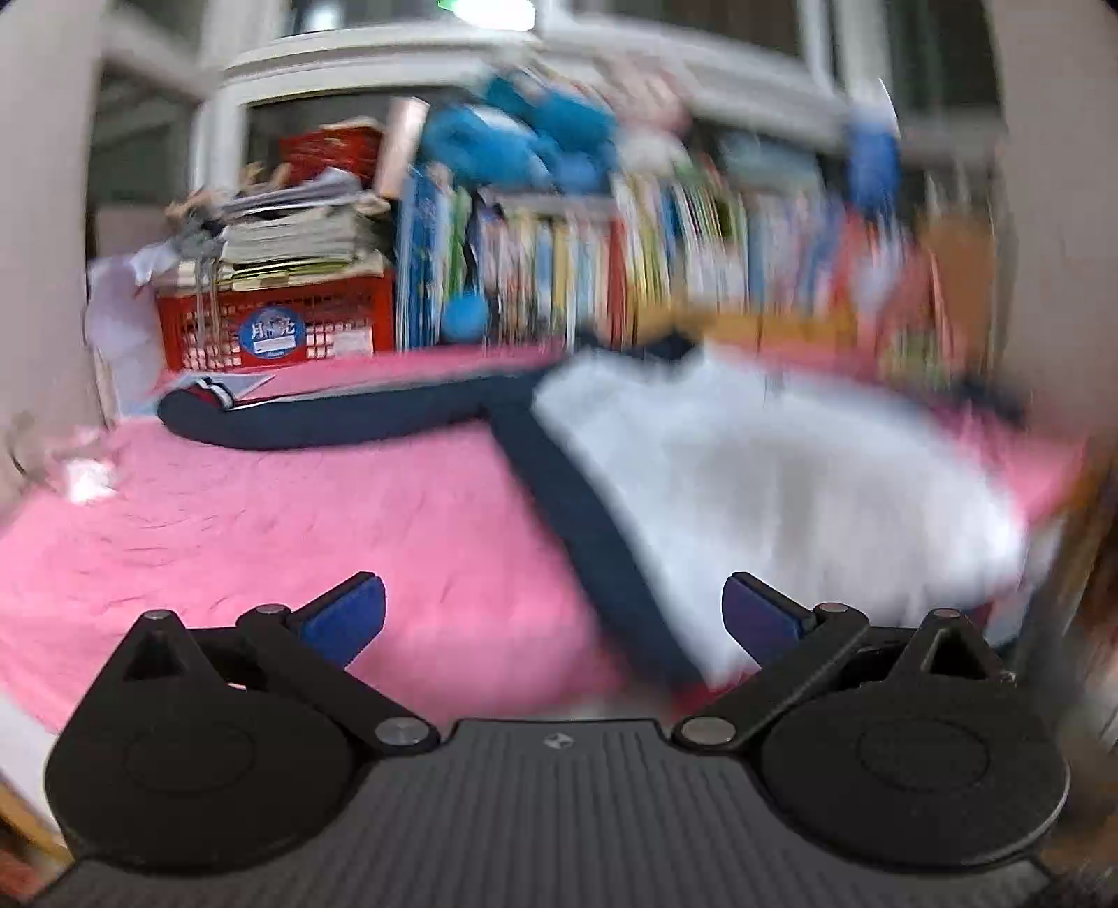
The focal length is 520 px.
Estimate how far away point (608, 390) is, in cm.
54.4
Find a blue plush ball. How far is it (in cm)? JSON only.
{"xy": [467, 313], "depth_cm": 68.0}
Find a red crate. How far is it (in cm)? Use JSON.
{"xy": [288, 326], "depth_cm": 62.5}
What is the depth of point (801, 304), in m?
0.885
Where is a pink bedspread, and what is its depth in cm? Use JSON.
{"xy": [207, 534], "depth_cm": 26.6}
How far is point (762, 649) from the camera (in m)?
0.107
